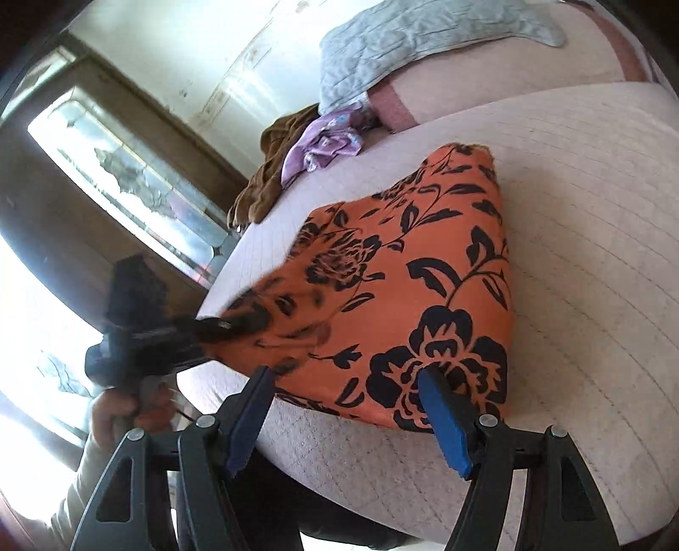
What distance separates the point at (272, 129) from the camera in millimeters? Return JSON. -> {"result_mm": 911}
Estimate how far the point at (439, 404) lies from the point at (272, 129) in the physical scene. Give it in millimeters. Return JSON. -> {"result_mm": 1161}
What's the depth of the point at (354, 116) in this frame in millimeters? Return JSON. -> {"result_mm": 573}
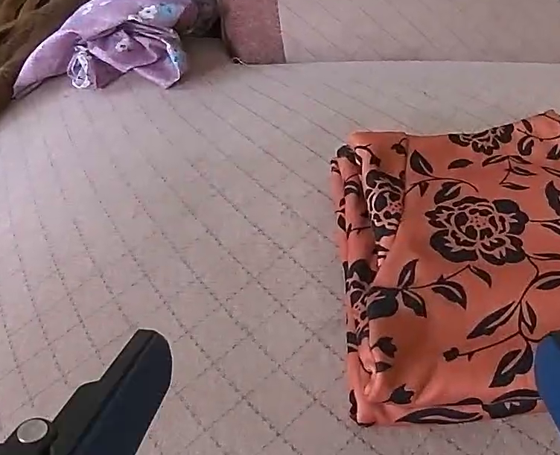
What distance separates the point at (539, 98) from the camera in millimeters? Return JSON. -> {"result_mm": 467}
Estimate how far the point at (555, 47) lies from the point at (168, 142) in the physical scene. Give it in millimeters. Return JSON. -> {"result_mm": 537}
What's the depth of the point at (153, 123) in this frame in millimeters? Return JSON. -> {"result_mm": 517}
